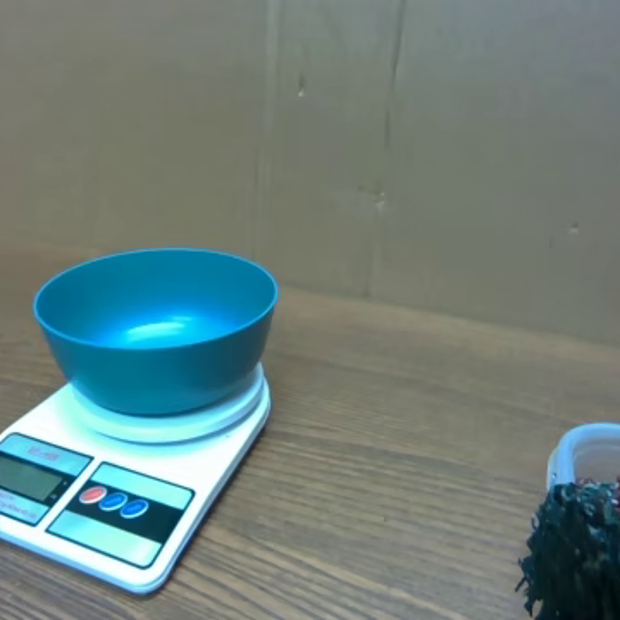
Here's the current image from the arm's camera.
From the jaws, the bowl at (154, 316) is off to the left as seen in the photo.
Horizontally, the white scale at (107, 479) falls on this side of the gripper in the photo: left
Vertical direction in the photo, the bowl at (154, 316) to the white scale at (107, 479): down.
